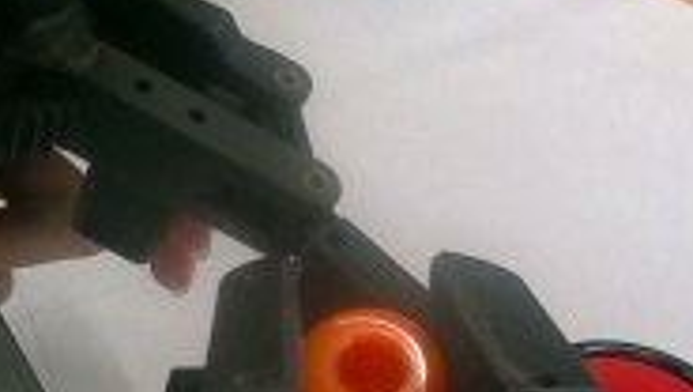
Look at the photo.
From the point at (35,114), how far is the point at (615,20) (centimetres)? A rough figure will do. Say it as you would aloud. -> forty centimetres
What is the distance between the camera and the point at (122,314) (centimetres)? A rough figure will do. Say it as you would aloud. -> twenty-eight centimetres
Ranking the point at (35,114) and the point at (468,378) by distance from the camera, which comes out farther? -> the point at (35,114)
